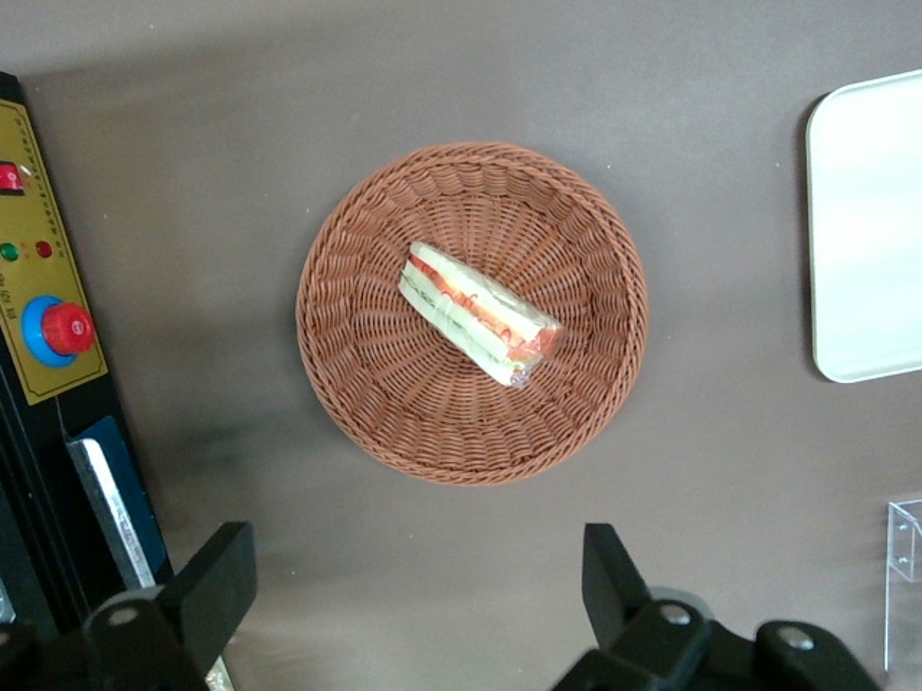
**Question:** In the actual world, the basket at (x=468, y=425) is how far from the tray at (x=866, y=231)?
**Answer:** 15.7 in

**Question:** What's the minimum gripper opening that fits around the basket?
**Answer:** 11.5 in

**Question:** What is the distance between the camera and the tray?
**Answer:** 19.5 in

